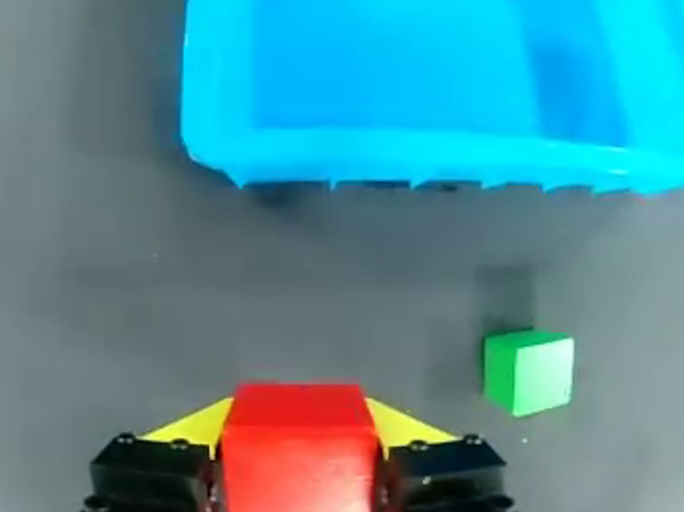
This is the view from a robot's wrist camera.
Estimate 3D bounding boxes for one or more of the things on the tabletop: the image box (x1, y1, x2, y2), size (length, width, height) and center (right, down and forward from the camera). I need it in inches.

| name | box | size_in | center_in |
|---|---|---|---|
| green cube | [485, 331, 574, 416] | [1.2, 1.2, 1.1] | [3.2, 1.9, 6.5] |

